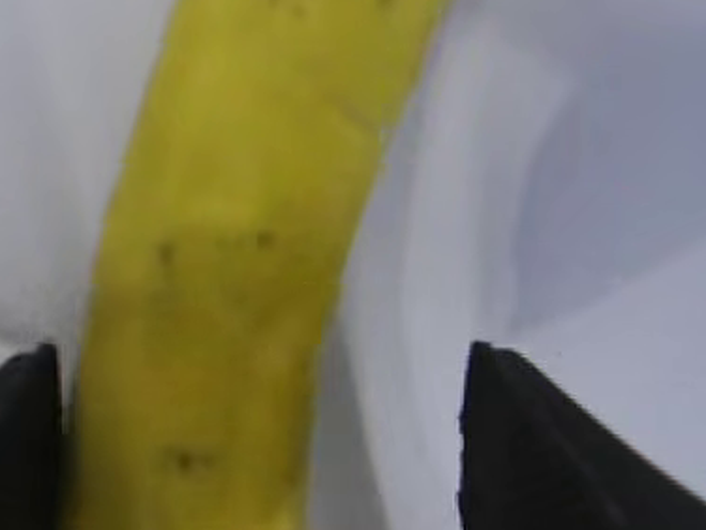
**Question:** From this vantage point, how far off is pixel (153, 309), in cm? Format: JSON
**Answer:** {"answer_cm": 10.9}

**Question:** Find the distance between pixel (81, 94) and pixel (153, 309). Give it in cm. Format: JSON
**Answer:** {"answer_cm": 4.5}

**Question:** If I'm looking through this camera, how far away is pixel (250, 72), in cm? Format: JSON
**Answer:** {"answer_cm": 10.7}

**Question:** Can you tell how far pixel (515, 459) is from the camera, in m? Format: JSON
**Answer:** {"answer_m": 0.102}

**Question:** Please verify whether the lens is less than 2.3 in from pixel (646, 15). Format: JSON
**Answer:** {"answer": false}

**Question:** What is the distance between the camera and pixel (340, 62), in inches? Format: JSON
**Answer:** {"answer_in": 4.3}

